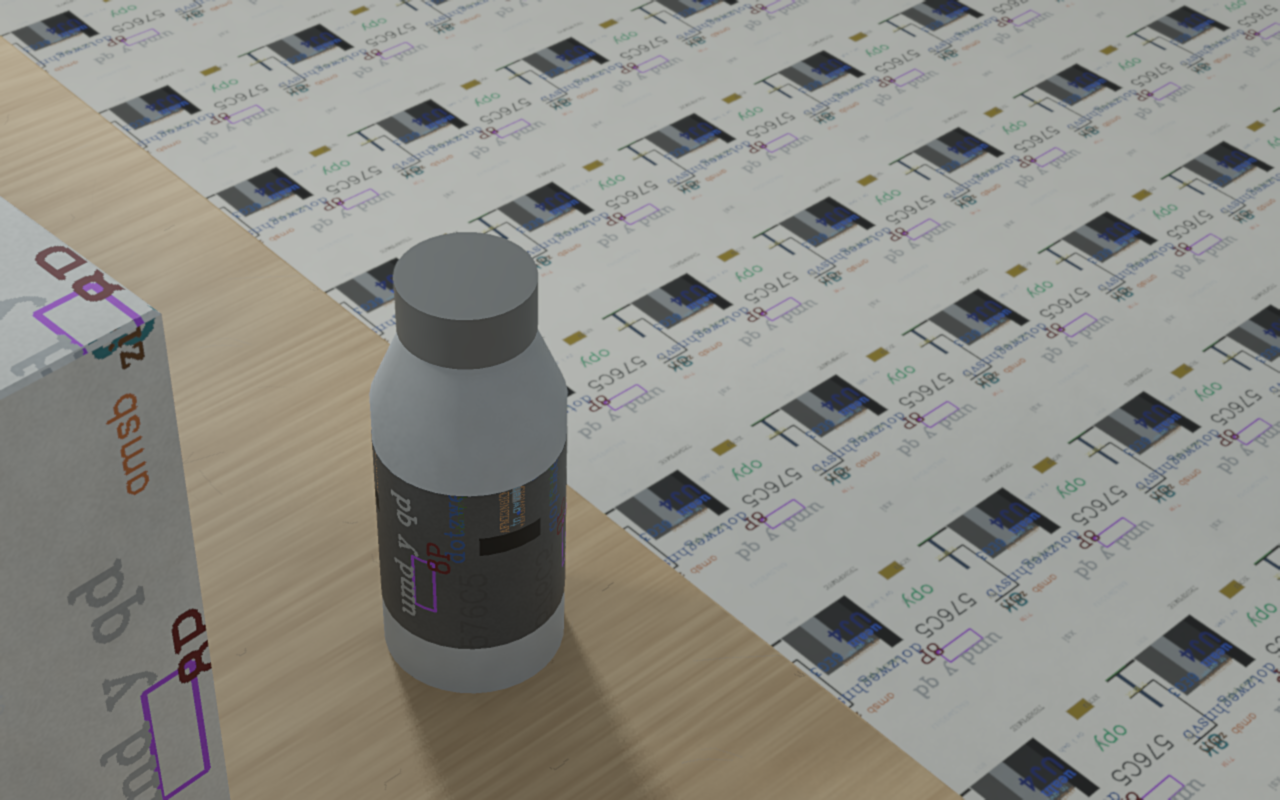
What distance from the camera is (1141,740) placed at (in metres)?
1.29

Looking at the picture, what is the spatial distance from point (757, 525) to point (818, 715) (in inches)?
36.47

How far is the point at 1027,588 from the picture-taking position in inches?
54.58

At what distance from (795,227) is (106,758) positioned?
4.500 feet

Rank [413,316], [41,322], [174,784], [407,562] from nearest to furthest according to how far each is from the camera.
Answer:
1. [41,322]
2. [174,784]
3. [413,316]
4. [407,562]

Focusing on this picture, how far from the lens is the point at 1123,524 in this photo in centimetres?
143.5

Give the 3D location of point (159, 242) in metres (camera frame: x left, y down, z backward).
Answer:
(0.139, -0.046, -0.625)

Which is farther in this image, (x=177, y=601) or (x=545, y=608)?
(x=545, y=608)

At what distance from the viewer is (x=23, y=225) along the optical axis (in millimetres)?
308

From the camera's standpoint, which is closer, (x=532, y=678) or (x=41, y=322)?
(x=41, y=322)

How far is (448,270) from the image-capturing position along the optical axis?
446mm

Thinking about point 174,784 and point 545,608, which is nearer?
point 174,784

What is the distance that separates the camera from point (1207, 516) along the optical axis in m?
1.44

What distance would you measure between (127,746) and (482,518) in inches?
5.41

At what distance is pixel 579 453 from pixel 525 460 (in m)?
1.01

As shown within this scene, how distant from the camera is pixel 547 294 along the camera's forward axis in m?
1.60

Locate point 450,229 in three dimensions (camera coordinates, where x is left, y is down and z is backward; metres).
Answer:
(0.146, -0.131, -1.659)

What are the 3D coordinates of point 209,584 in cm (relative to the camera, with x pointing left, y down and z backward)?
(10.4, 4.5, -52.1)

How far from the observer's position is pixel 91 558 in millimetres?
309

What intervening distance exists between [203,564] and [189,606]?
0.656 feet

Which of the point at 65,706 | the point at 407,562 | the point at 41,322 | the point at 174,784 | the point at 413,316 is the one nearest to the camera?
the point at 41,322

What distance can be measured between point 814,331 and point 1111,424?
8.82 inches

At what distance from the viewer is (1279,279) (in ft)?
5.40
